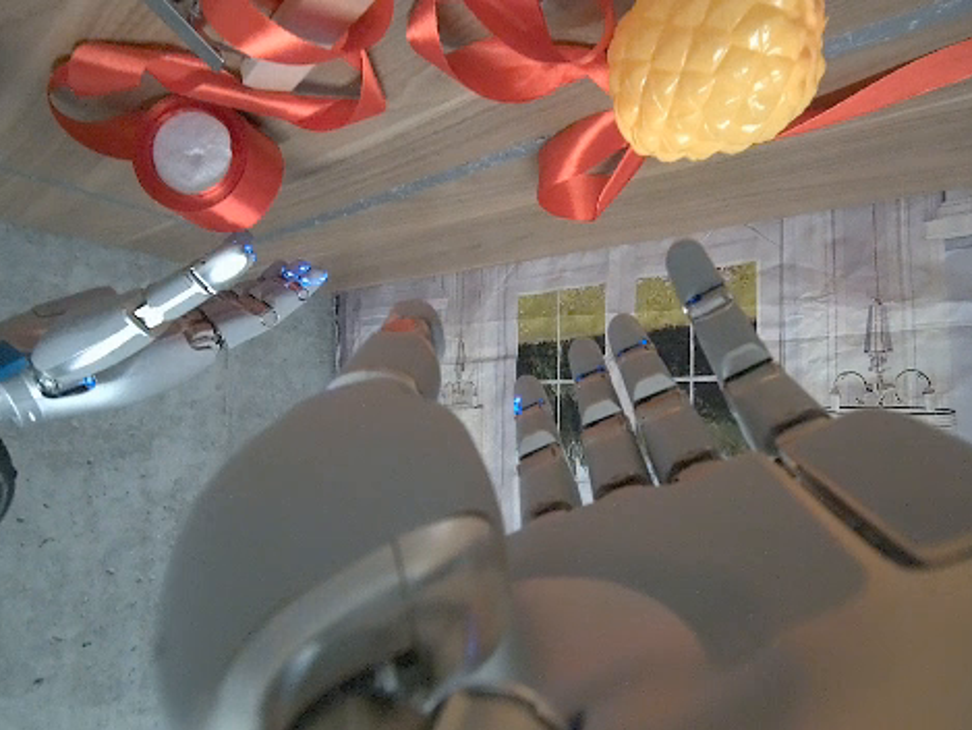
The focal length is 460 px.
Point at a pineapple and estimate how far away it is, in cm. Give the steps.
Location: (716, 61)
Edges: (610, 80), (819, 80)
Span in pixels = 819 − 610 = 209 px
Actual span ≈ 9.6 cm
Distance from the camera = focal length × actual span ÷ span in pixels = 460 × 9.6 ÷ 209 = 21.1 cm
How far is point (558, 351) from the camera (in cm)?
68.2
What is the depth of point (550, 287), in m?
0.697
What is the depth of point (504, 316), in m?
0.740
